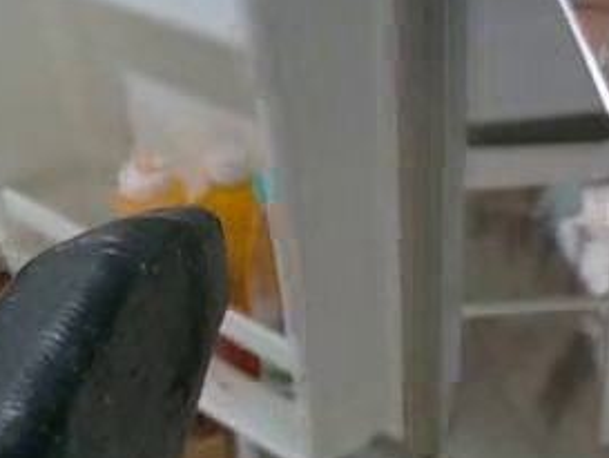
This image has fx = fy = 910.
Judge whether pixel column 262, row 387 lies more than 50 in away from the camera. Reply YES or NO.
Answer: NO
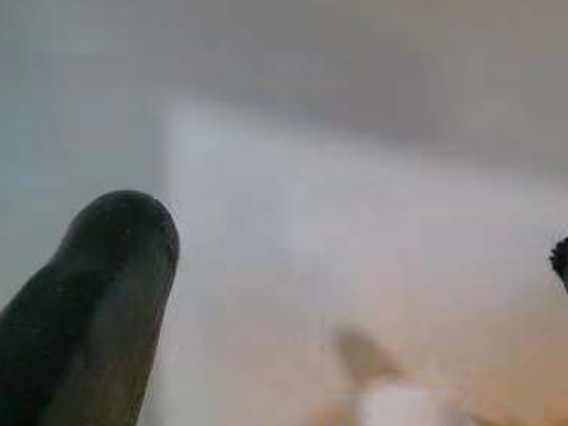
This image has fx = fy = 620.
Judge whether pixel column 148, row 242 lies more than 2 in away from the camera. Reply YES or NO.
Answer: YES
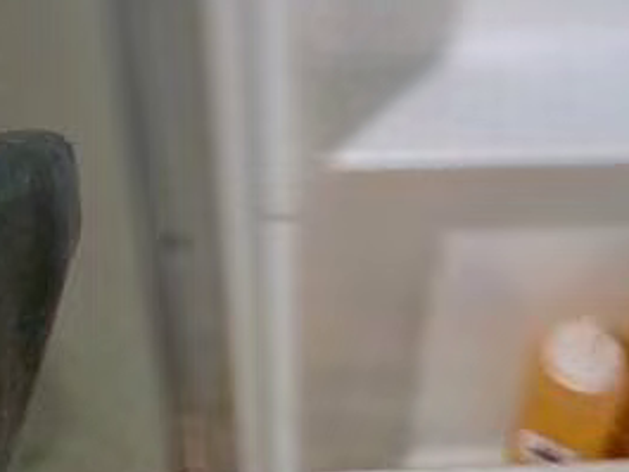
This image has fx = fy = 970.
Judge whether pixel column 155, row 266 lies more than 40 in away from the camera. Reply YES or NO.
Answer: NO
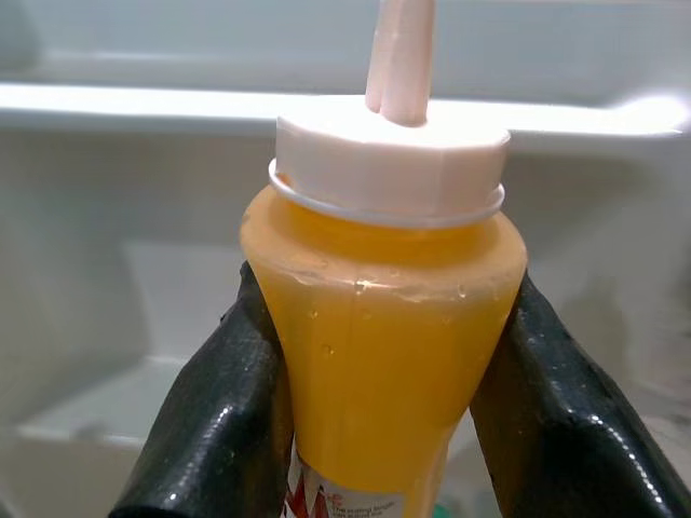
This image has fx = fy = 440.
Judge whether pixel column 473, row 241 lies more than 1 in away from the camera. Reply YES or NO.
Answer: YES
